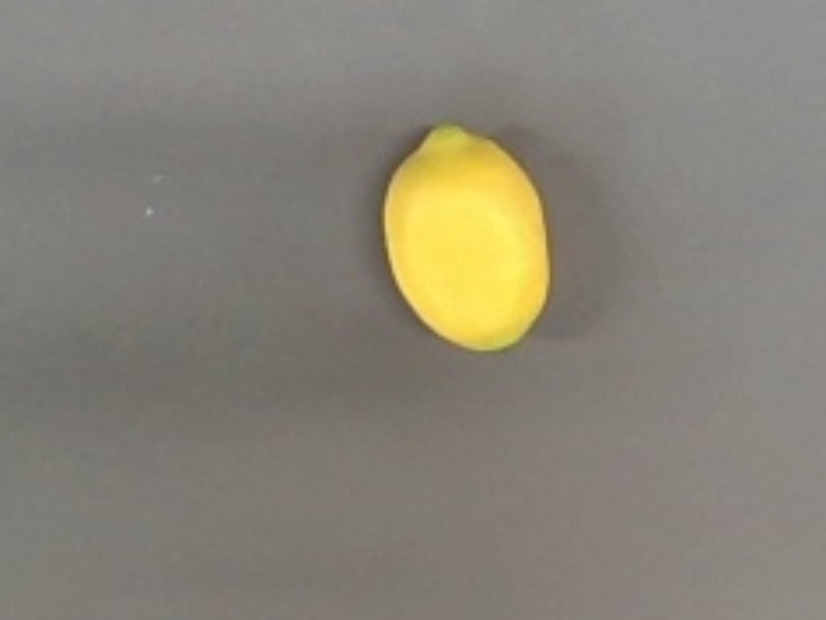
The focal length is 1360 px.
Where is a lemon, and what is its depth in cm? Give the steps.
Location: (463, 243)
Edges: (467, 131), (467, 348)
Span in the image = 348 - 131 = 217 px
Physical span ≈ 8.4 cm
Depth = focal length * physical span / span in the image = 1360 * 8.4 / 217 = 52.6 cm
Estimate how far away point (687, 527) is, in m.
0.597
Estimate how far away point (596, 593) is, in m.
0.605
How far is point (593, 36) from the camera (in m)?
0.553
